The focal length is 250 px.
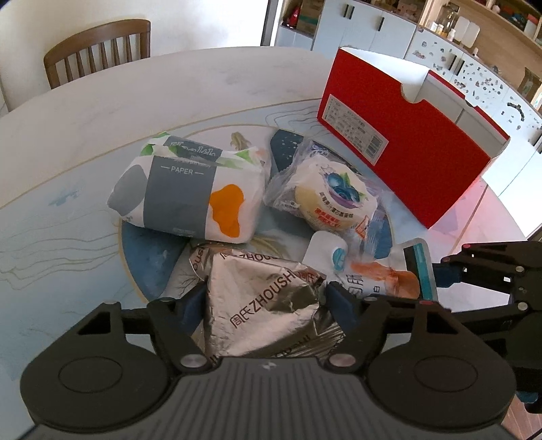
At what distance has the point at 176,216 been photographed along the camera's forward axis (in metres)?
0.158

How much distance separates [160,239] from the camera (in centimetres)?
17.9

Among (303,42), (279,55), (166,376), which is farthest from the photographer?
(303,42)

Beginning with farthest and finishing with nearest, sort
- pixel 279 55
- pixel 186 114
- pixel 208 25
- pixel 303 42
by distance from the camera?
pixel 303 42
pixel 208 25
pixel 279 55
pixel 186 114

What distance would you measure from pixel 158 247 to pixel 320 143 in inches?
8.35

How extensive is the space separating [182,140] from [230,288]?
119 millimetres

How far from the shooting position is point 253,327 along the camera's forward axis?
0.113 m

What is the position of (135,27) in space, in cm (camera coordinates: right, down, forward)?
(-52.5, -76.5, 64.3)

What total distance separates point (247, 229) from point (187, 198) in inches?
1.82

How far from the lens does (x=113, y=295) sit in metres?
0.148

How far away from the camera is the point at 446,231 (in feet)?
0.797

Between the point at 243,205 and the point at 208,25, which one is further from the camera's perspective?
the point at 208,25

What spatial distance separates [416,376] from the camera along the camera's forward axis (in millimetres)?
46

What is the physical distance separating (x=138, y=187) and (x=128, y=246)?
1.91 inches

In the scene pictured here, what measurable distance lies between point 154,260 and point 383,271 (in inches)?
6.40

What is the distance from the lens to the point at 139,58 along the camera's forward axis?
0.763 meters

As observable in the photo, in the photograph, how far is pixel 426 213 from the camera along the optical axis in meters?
0.229

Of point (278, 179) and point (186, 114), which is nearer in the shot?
point (278, 179)

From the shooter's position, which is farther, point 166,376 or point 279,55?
point 279,55

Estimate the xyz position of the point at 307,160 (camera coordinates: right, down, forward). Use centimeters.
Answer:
(2.8, -5.1, 19.4)

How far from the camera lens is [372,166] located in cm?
27.2

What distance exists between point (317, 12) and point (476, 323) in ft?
9.145

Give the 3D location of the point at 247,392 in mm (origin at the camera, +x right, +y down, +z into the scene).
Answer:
(-5, 37, 47)
